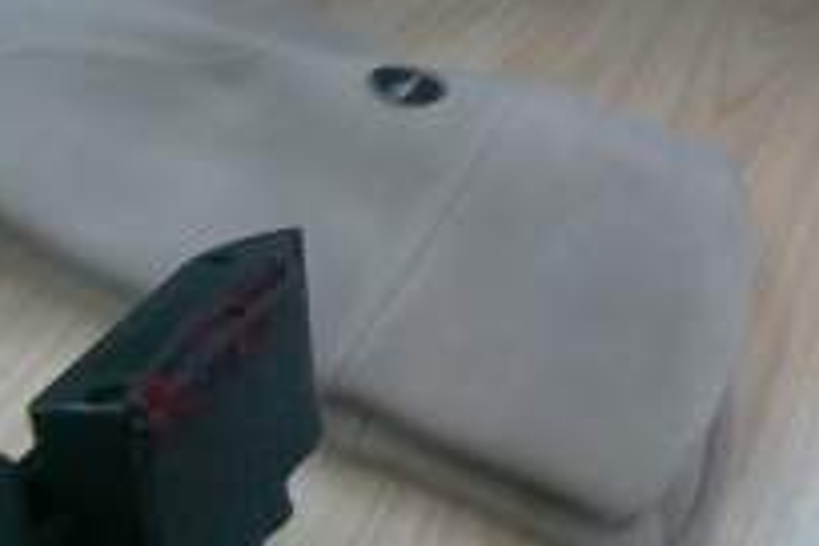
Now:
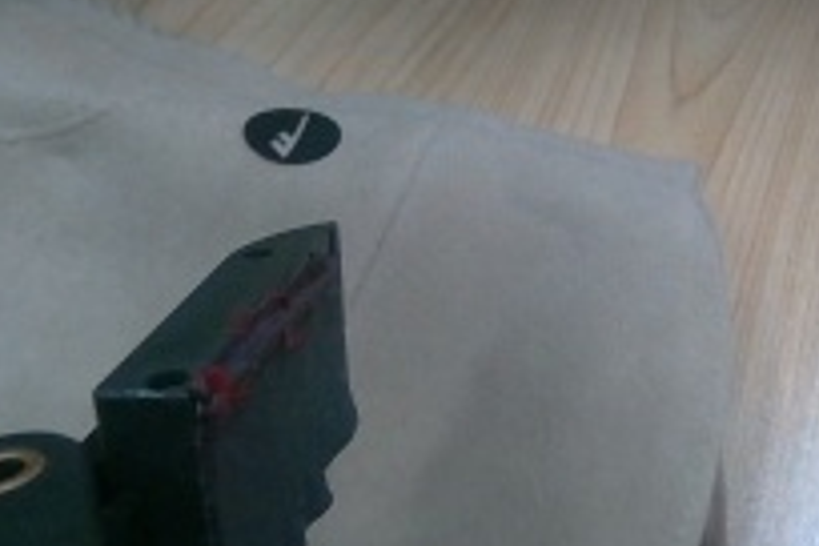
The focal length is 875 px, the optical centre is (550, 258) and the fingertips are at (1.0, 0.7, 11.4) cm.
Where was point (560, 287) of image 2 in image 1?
[614, 218]
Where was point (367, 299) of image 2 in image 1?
[456, 215]
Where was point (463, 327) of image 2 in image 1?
[533, 241]
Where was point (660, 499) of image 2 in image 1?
[679, 384]
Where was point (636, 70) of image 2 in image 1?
[688, 83]
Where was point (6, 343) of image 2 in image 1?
[168, 221]
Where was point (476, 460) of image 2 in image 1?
[536, 340]
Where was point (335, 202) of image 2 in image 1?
[434, 140]
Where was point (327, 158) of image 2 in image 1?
[434, 104]
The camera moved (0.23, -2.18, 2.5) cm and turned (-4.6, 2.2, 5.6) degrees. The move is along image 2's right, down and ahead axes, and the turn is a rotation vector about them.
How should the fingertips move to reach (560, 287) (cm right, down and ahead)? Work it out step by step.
Match in image 1: (614, 218)
Lens distortion: small
Corrected for the turn = (614, 218) rotated by (4.6, -2.2, -5.6) degrees = (573, 143)
Disparity in y = 143 − 287 = -144 px
Pixels from centre = 143 − 258 = -115 px
Depth = (focal length × move down − pixels from centre × move ahead) / disparity = (875 × (-2.18) − (-115) × 2.5) / (-144) = (-1907.5 − (-287.5)) / (-144) = -1620 / (-144) = 11.2 cm
Right of the camera = (x − centre x) × depth / focal length = (560 − 550) × 11.2 / 875 = 0.1 cm
Down from the camera = (y − centre y) × depth / focal length = (287 − 258) × 11.2 / 875 = 0.4 cm
Offset = (right, down, depth) − fingertips = (0.1, 0.4, 11.2) − (1.0, 0.7, 11.4) = (-0.9, -0.3, -0.2) cm
If I closed now, would that point be between the fingertips? yes
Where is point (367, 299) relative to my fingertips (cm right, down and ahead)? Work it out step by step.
Match in image 1: (456, 215)
Lens distortion: small
Corrected for the turn = (456, 215) rotated by (4.6, -2.2, -5.6) degrees = (414, 155)
Disparity in y = 155 − 299 = -144 px
Pixels from centre = 155 − 258 = -103 px
Depth = (focal length × move down − pixels from centre × move ahead) / disparity = (875 × (-2.18) − (-103) × 2.5) / (-144) = (-1907.5 − (-257.5)) / (-144) = -1650 / (-144) = 11.5 cm
Right of the camera = (x − centre x) × depth / focal length = (367 − 550) × 11.5 / 875 = -2.4 cm
Down from the camera = (y − centre y) × depth / focal length = (299 − 258) × 11.5 / 875 = 0.5 cm
Offset = (right, down, depth) − fingertips = (-2.4, 0.5, 11.5) − (1.0, 0.7, 11.4) = (-3.4, -0.2, 0.1) cm
If I closed now, would that point be between the fingertips? maybe
